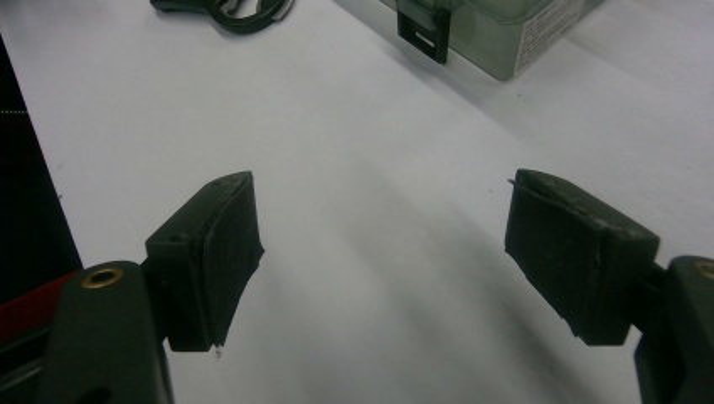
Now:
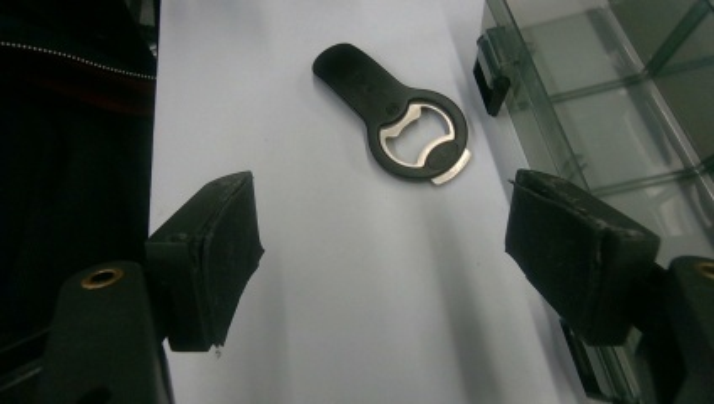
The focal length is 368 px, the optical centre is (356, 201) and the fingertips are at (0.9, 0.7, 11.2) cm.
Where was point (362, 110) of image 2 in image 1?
[199, 0]
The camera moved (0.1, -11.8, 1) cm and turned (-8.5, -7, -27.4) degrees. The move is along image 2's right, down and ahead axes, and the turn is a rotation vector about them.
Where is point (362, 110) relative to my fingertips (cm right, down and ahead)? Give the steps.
Match in image 1: (199, 0)
Lens distortion: small
Without the rotation = (199, 0) rotated by (8.5, 7, 27.4) degrees = (364, -114)
Shift in y = -114 - 110 = -224 px
Pixels from centre = -114 - 201 = -315 px
Depth = (focal length · move down - pixels from centre · move ahead) / shift = (368 · (-11.8) - (-315) · 1) / (-224) = (-4342.4 - (-315)) / (-224) = -4027.4 / (-224) = 18.0 cm
Right of the camera = (x - centre x) · depth / focal length = (362 - 356) · 18.0 / 368 = 0.3 cm
Down from the camera = (y - centre y) · depth / focal length = (110 - 201) · 18.0 / 368 = -4.5 cm
Offset = (right, down, depth) - fingertips = (0.3, -4.5, 18.0) - (0.9, 0.7, 11.2) = (-0.6, -5.2, 6.8) cm
Would closing now pinch that exact spot? no
